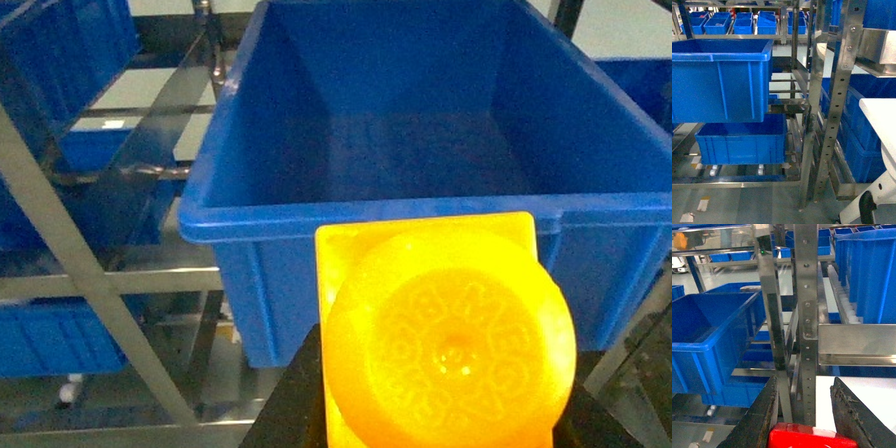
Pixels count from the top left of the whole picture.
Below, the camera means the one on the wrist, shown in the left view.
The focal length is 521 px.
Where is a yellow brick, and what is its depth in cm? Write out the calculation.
Position in the image: (442, 359)
Endpoints: (323, 381), (575, 367)
Size in the image = sqrt((575 - 323)^2 + (381 - 367)^2) = 252 px
Real size: about 3.2 cm
Distance = focal length * real size / size in the image = 521 * 3.2 / 252 = 6.6 cm
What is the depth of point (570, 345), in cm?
6.5
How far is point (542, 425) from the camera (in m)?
0.06
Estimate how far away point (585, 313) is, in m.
0.41
